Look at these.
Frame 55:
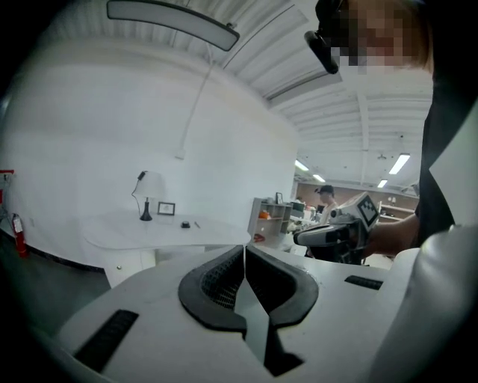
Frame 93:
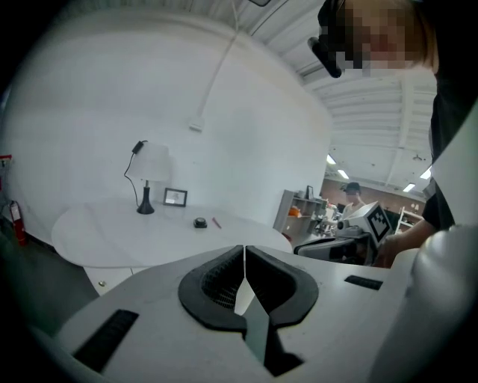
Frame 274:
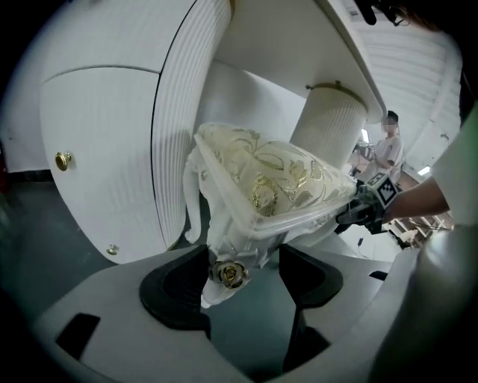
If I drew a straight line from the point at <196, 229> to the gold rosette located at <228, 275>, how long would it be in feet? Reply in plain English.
It's about 1 foot.
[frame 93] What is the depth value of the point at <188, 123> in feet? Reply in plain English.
2 feet, roughly.
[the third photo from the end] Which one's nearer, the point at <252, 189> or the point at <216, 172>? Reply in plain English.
The point at <216, 172> is the nearer one.
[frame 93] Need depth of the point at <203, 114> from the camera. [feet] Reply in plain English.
Somewhere near 2 feet.
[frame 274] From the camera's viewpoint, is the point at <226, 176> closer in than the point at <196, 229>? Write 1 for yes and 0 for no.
1
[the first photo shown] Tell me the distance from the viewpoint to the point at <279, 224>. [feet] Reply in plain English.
Around 6 feet.
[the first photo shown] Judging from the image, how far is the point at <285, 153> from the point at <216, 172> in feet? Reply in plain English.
Around 4 feet, point to point.
